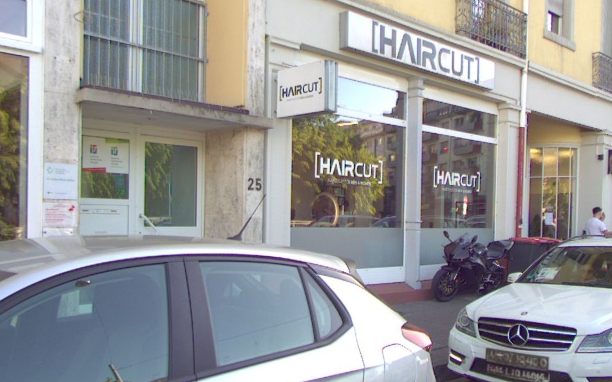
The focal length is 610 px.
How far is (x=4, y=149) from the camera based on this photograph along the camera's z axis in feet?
23.3

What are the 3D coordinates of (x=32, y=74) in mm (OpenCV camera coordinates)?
(-2722, -1113, 5953)

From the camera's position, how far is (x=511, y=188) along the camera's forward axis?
12.3m

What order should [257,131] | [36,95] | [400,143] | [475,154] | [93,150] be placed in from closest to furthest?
[36,95] → [93,150] → [257,131] → [400,143] → [475,154]

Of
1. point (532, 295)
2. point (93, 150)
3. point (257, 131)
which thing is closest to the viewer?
point (532, 295)

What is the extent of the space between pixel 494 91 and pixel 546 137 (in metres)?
4.68

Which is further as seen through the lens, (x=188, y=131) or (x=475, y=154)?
(x=475, y=154)

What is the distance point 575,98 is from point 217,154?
9653 millimetres

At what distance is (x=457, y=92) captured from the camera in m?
11.3

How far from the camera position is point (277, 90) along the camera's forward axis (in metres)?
8.10

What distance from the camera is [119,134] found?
24.5 ft

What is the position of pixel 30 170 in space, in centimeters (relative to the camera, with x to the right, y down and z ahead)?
(-273, -19, 589)

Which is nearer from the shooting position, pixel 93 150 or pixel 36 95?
pixel 36 95

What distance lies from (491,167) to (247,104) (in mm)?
6592

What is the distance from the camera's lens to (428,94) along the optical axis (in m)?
10.8

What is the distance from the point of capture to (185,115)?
23.6 ft

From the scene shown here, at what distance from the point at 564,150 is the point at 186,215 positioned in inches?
549

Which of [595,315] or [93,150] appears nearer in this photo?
[595,315]

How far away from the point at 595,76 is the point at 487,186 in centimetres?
500

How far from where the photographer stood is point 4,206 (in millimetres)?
6016

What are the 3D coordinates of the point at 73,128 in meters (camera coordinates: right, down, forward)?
(-2.74, -0.71, 7.05)

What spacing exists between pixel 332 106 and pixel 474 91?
17.1 feet

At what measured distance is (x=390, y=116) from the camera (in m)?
10.0
